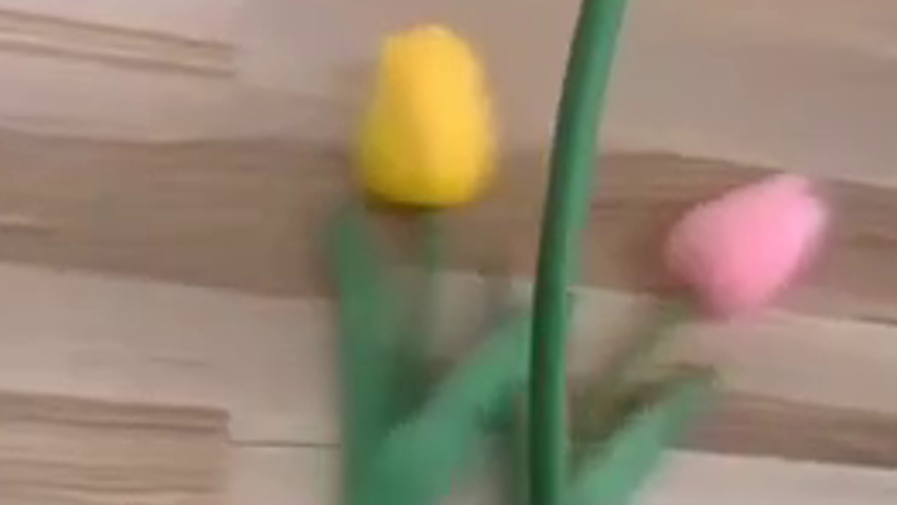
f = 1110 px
Starting at the yellow tulip near (428, 121) in the picture, which horizontal direction leads away from the pink tulip near (745, 240), right or left?
Options: right | left
left
Measured horizontally, which is nearer the left border of the photo: the pink tulip near (745, 240) or the yellow tulip near (428, 121)?
Options: the pink tulip | the yellow tulip
the yellow tulip
Cropping away the lower part of the picture bit by bit, which of the yellow tulip near (428, 121) or the pink tulip near (745, 240) is the last to remain?
Options: the pink tulip | the yellow tulip
the yellow tulip
